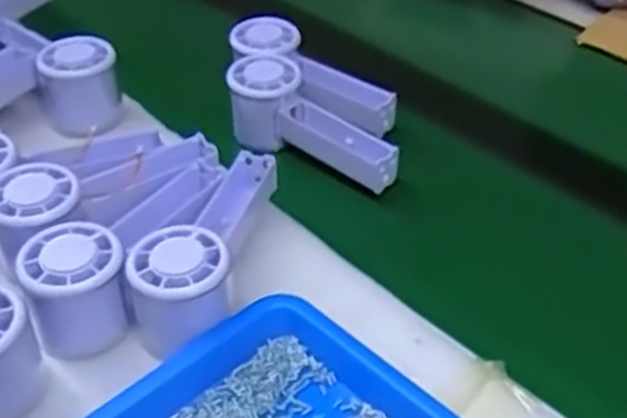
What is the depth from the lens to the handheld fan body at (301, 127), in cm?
65.7
